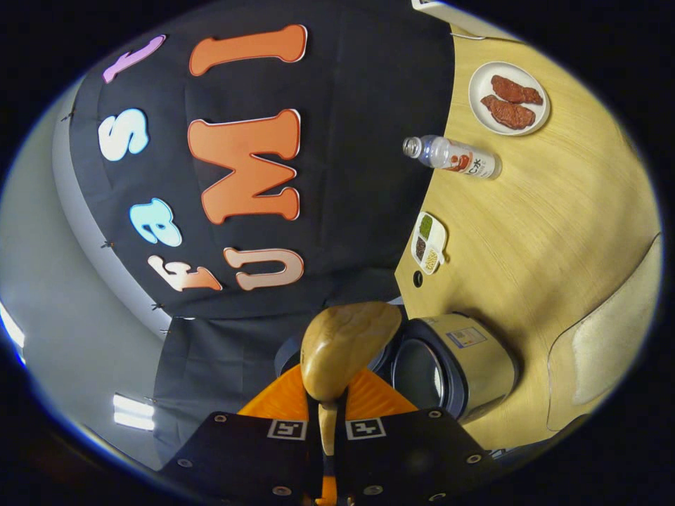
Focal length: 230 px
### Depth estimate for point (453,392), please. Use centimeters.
The camera is 22.0 cm from point (453,392).

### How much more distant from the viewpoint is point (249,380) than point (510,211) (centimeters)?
Around 62.3 cm, I think.

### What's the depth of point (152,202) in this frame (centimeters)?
Looks like 54.1 cm.

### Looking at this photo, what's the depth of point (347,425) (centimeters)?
Maybe 6.0 cm.

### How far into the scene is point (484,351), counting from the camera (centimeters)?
Maybe 25.0 cm.

